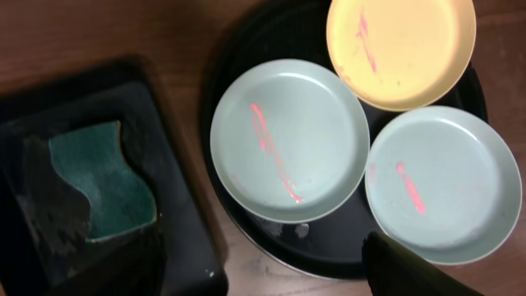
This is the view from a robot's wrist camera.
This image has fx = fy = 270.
<question>Output the position of the green sponge minus the position of the fingertips, along camera axes x forward, y left, z up, in inches.</question>
<answer>(6.7, 6.8, 0.7)</answer>
